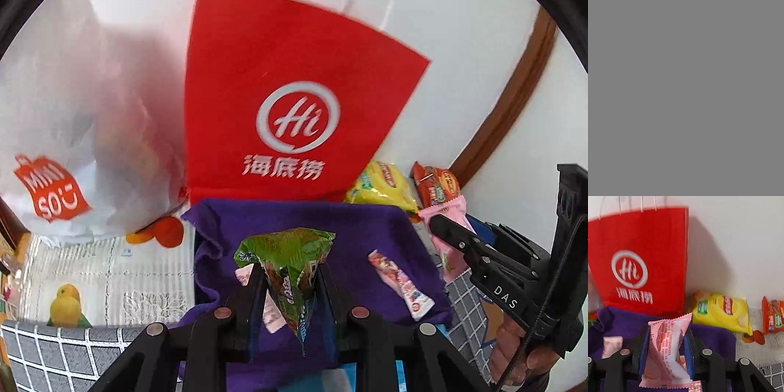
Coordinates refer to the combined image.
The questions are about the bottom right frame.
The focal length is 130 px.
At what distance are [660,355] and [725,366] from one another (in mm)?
50

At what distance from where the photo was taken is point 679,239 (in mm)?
181

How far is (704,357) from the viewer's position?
0.247 ft

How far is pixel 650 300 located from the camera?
27.2cm

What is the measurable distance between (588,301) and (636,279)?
0.193m

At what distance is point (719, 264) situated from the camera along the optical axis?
326mm

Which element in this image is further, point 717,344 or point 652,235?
point 717,344

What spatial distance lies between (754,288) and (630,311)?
0.370 meters

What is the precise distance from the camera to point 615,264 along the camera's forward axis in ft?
0.734

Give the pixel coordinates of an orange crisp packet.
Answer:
(781,318)

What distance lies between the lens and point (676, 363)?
88mm

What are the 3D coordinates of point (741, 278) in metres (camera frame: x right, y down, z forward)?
(0.162, -0.046, 0.344)

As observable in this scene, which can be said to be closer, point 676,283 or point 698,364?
point 698,364

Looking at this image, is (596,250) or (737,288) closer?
(596,250)

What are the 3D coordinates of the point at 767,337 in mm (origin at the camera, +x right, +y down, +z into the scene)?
(250, 127, 310)

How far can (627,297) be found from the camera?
0.278 meters

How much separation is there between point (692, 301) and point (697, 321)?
2.50 inches

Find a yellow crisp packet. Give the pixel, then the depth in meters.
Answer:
(723, 314), 0.315 meters

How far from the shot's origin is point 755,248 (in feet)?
0.935

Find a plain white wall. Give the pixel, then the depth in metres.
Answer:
(735, 227), 0.260 metres
